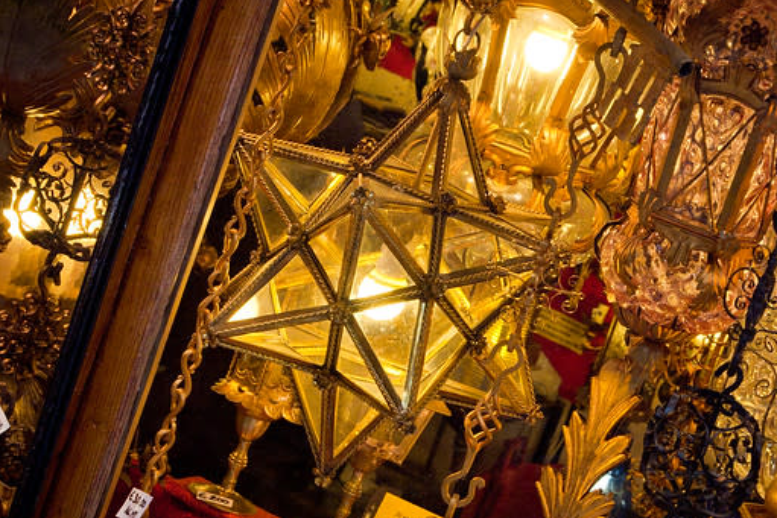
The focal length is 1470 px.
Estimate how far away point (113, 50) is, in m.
1.528
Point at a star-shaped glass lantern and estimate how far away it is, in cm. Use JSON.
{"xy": [376, 268], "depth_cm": 135.8}
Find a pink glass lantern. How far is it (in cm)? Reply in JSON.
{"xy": [719, 142], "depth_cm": 141.0}
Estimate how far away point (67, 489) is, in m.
1.484
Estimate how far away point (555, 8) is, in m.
1.489
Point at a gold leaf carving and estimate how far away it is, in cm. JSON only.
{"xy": [586, 465], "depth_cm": 150.9}
